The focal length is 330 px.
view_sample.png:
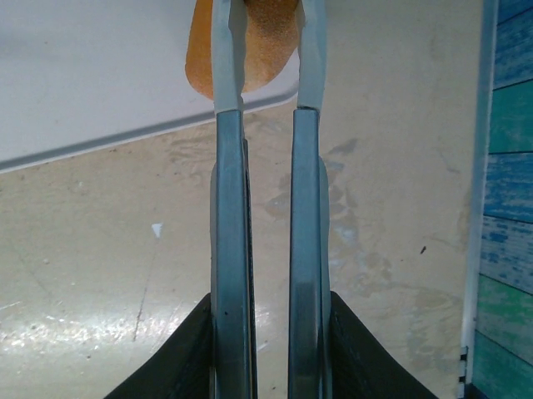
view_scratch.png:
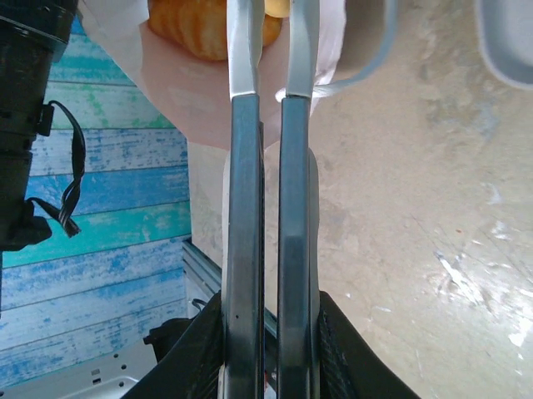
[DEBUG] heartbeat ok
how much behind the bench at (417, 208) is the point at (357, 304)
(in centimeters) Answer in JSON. {"value_cm": 6.3}
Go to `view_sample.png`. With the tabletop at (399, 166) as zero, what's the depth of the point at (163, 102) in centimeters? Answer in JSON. {"value_cm": -5.6}
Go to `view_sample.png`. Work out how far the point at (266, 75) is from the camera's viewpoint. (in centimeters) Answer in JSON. {"value_cm": 18.0}
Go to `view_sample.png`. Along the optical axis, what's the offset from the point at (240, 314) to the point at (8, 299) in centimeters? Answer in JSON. {"value_cm": 20.6}
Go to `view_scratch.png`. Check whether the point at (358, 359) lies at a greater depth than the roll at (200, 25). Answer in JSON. {"value": false}
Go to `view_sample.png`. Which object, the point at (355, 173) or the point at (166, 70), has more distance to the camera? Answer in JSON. {"value": "point at (355, 173)"}
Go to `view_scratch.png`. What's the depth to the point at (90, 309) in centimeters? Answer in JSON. {"value_cm": 66.9}
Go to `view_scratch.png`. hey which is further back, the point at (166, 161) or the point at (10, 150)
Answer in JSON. {"value": "point at (166, 161)"}
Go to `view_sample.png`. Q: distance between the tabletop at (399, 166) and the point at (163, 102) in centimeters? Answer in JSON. {"value_cm": 24.6}
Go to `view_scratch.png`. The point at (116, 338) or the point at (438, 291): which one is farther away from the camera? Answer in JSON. {"value": "point at (116, 338)"}
